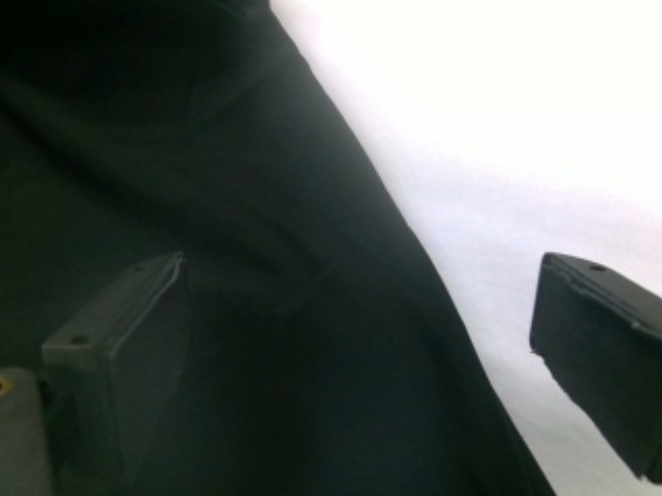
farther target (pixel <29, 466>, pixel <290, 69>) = pixel <290, 69>
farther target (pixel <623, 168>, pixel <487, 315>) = pixel <623, 168>
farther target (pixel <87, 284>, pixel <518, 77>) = pixel <518, 77>
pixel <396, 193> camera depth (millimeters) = 160
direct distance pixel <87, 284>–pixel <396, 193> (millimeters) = 110
